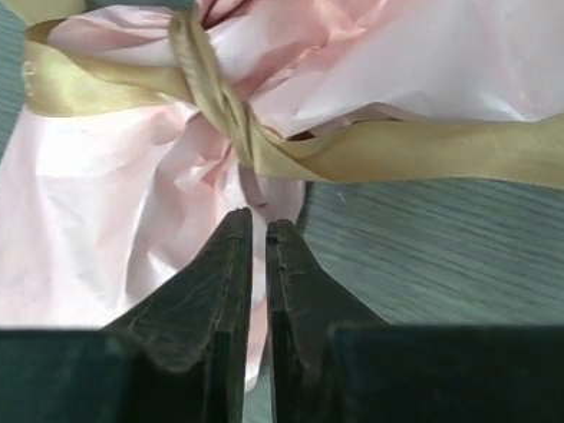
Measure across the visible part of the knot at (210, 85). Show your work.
True span ≈ 4.9 cm
Edge pixels: (172, 17), (255, 163)
Apparent span = sqrt((255 - 172)^2 + (163 - 17)^2) = 168 px
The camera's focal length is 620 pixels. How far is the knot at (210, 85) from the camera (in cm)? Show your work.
Distance from the camera = focal length * true span / apparent span = 620 * 4.9 / 168 = 18.1 cm
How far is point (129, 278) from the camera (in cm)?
18.3
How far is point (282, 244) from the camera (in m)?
0.12
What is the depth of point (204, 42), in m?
0.17
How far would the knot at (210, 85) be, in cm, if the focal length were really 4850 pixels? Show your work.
Distance from the camera = focal length * true span / apparent span = 4850 * 4.9 / 168 = 141.5 cm
